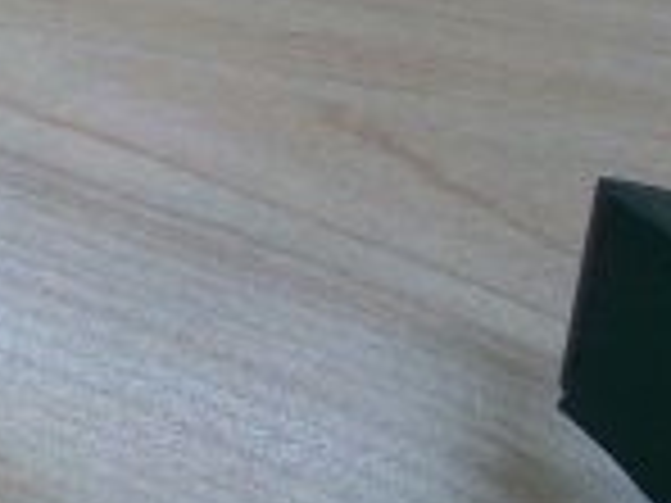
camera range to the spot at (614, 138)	5.7 inches.
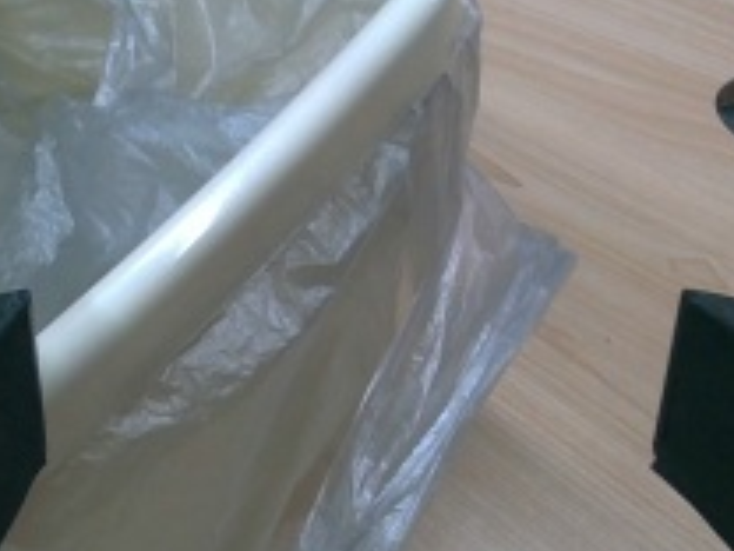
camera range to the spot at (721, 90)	14.0 inches.
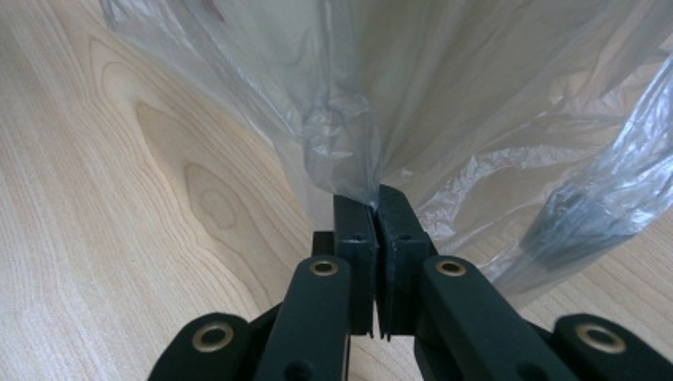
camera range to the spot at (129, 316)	5.8 inches.
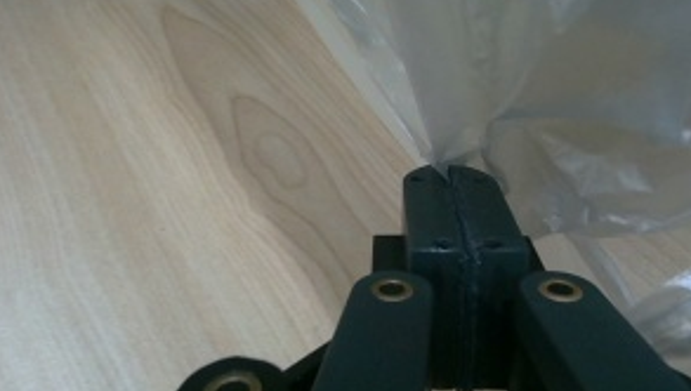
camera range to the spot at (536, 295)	2.7 inches.
